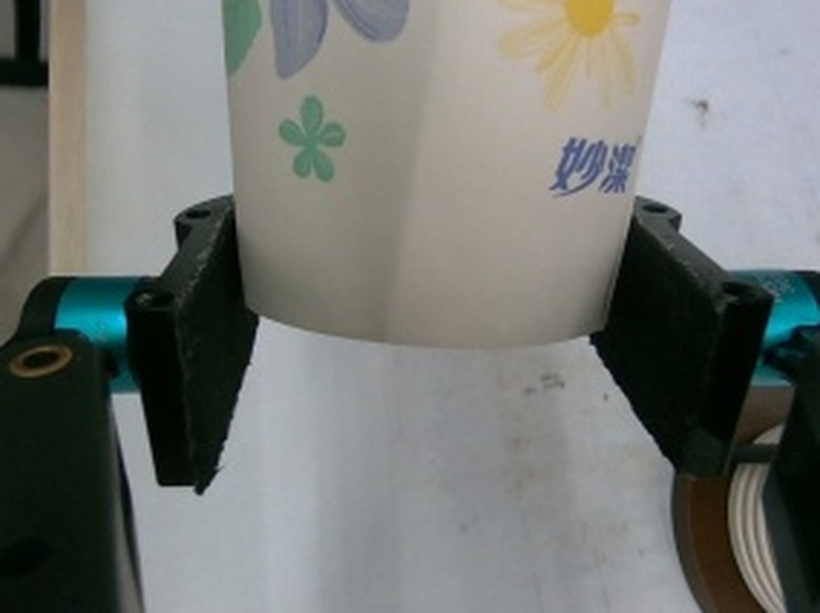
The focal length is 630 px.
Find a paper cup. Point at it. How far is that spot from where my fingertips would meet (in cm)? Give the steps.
Where the fingertips would meet: pixel (419, 320), depth ~ 11.2 cm
Paper cup: pixel (444, 50), depth ~ 6.1 cm
Forward = object depth - fingertip depth = 6.1 - 11.2 = -5.1 cm
Right of the fingertips ~ -0.2 cm
Down from the fingertips ~ -3.0 cm
Distance = sqrt(forward**2 + right**2 + down**2) = sqrt((-5.1)**2 + (-0.2)**2 + (-3.0)**2) = 5.9 cm
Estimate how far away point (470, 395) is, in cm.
22.4
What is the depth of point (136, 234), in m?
0.228
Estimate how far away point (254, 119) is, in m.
0.075
